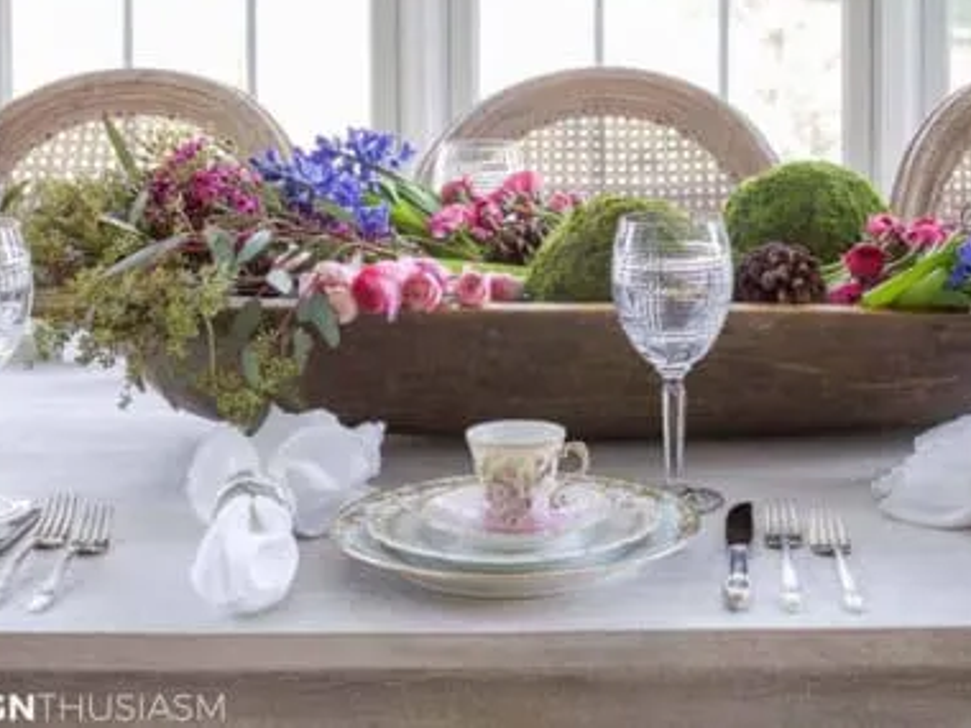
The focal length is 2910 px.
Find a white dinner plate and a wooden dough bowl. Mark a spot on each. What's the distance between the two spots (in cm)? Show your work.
White dinner plate: pixel (517, 581), depth ≈ 196.4 cm
Wooden dough bowl: pixel (627, 389), depth ≈ 240.9 cm
Difference across the image ≈ 13.1 cm
Depth difference = 240.9 − 196.4 = 44.5 cm
Straight-line distance = √(difference across the image² + depth difference²) = √(13.1² + 44.5²) = 46.4 cm
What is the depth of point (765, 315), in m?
2.38
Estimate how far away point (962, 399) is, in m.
2.44
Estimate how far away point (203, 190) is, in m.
2.45
